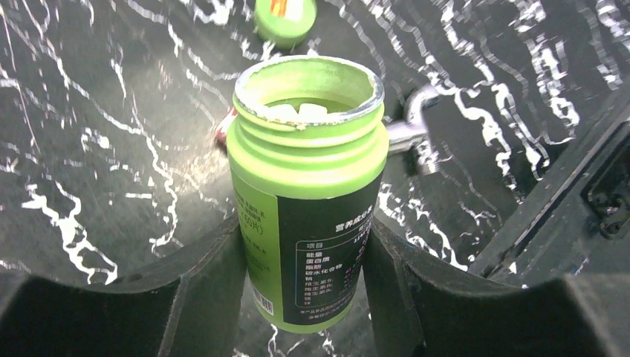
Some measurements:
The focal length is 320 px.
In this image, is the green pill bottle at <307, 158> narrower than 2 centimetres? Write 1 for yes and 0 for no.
0
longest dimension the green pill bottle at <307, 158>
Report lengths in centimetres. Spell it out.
eleven centimetres
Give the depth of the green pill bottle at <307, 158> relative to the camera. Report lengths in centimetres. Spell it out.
eight centimetres
